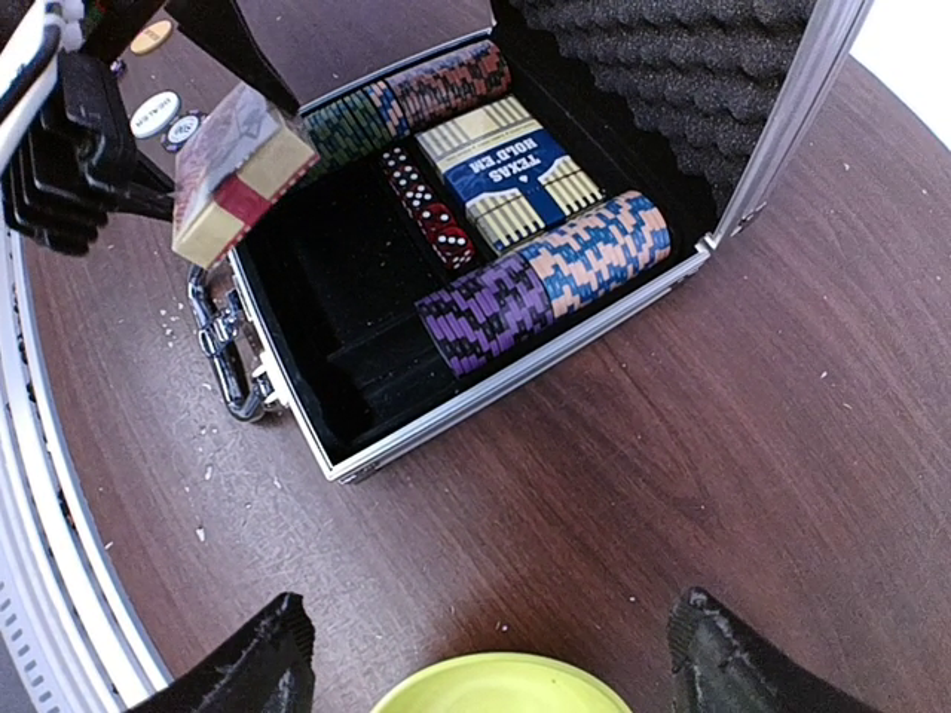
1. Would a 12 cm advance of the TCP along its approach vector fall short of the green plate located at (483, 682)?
no
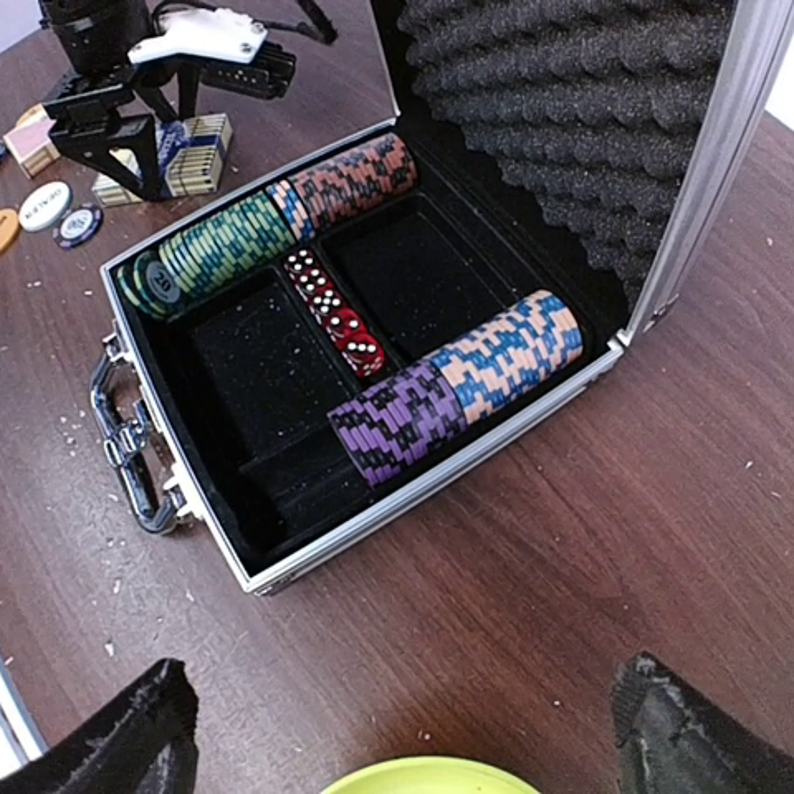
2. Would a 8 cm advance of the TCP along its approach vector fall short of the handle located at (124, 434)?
yes
